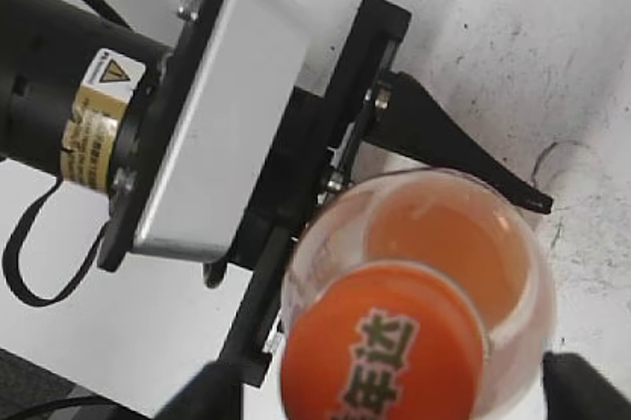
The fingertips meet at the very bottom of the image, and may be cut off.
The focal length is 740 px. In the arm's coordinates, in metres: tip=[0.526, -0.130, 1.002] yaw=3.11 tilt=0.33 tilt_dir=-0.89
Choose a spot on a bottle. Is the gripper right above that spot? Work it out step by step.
Bottle: pixel (418, 289)
Where the gripper would land: (393, 418)
Gap right in the image ≈ 0.006 m
Gap up in the image ≈ 0.023 m
Image right, in the arm's axes = (cos(yaw), sin(yaw)) = (cos(3.11), sin(3.11)) = (-1.000, 0.032)
Image up, in the arm's axes = (-sin(yaw), cos(yaw)) = (-0.032, -1.000)
Move = gap right · image right + gap up · image up = 0.006 · (-1.000, 0.032) + 0.023 · (-0.032, -1.000) = (-0.007, -0.023) m
Target = tip + move = (0.526, -0.130) + (-0.007, -0.023) = (0.519, -0.153) m
Distance to move = √((-0.007)² + (-0.023)²) = 0.024 m
Lined up (within 0.02 m)? 0.024 ≥ 0.02, so no
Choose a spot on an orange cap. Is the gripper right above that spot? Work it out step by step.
Orange cap: pixel (385, 357)
Where the gripper would land: (393, 418)
Gap right in the image ≈ 0.003 m
Gap up in the image ≈ 0.015 m
Image right, in the arm's axes = (cos(yaw), sin(yaw)) = (cos(3.11), sin(3.11)) = (-1.000, 0.032)
Image up, in the arm's axes = (-sin(yaw), cos(yaw)) = (-0.032, -1.000)
Move = gap right · image right + gap up · image up = 0.003 · (-1.000, 0.032) + 0.015 · (-0.032, -1.000) = (-0.003, -0.015) m
Target = tip + move = (0.526, -0.130) + (-0.003, -0.015) = (0.523, -0.145) m
Distance to move = √((-0.003)² + (-0.015)²) = 0.015 m
Lined up (within 0.02 m)? 0.015 < 0.02, so yes
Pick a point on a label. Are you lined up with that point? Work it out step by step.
Label: pixel (112, 77)
Where the gripper would land: (393, 418)
Gap right in the image ≈ -0.107 m
Gap up in the image ≈ 0.061 m
Image right, in the arm's axes = (cos(yaw), sin(yaw)) = (cos(3.11), sin(3.11)) = (-1.000, 0.032)
Image up, in the arm's axes = (-sin(yaw), cos(yaw)) = (-0.032, -1.000)
Move = gap right · image right + gap up · image up = -0.107 · (-1.000, 0.032) + 0.061 · (-0.032, -1.000) = (0.105, -0.064) m
Target = tip + move = (0.526, -0.130) + (0.105, -0.064) = (0.631, -0.194) m
Distance to move = √(0.105² + (-0.064)²) = 0.123 m
Lined up (within 0.02 m)? 0.123 ≥ 0.02, so no
